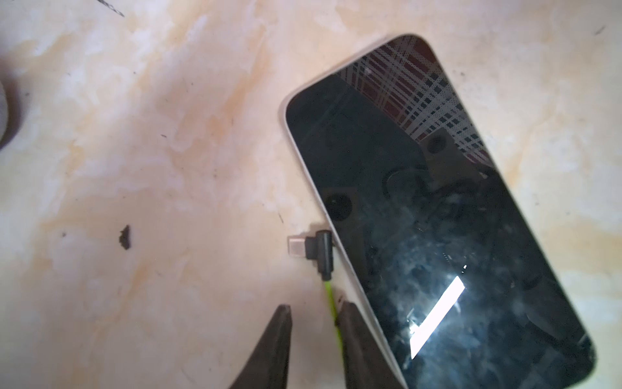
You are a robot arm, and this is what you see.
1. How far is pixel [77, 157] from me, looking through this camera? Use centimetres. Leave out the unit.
12.2
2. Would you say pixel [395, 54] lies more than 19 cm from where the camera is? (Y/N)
N
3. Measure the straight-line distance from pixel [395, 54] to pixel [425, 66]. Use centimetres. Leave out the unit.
1.5
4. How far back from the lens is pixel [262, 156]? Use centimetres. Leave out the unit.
11.1
